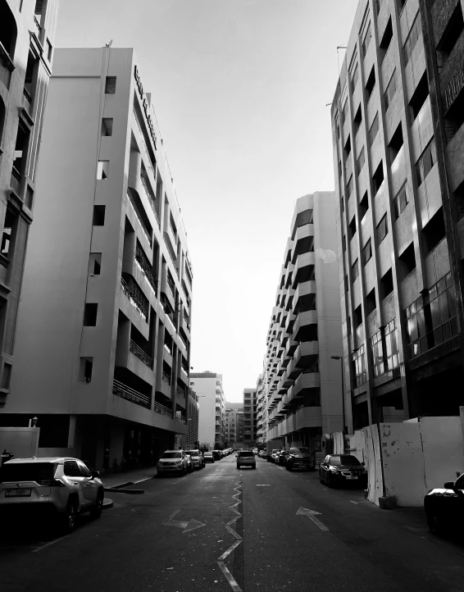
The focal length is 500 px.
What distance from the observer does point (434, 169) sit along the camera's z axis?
22.0 m

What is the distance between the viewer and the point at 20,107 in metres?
19.6

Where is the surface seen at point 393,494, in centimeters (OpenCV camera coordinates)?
(488, 597, 1521)

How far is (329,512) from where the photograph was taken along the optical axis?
1388 centimetres

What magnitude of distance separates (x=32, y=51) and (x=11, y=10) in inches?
99.0

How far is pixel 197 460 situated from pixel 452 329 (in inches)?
1163

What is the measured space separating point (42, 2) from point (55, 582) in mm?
24499

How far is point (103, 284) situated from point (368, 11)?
2500cm

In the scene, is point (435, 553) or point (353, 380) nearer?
point (435, 553)

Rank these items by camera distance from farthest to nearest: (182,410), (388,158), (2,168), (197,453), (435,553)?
(182,410) → (197,453) → (388,158) → (2,168) → (435,553)

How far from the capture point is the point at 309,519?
12531 mm

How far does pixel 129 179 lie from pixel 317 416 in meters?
29.7

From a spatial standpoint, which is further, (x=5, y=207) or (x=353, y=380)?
(x=353, y=380)

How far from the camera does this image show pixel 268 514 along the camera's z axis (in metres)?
13.5

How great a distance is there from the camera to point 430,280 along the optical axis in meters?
22.5

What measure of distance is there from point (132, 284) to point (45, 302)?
729 centimetres

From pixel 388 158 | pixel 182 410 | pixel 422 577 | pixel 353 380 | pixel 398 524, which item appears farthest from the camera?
pixel 182 410

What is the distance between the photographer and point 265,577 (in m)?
6.96

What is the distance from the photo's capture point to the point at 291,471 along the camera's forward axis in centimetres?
3950

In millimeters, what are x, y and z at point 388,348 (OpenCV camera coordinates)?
(8971, 3037, 28969)

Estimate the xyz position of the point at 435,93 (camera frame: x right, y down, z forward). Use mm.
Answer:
(8609, -8575, 21312)

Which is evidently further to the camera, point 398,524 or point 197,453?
point 197,453

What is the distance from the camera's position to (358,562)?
7848 millimetres
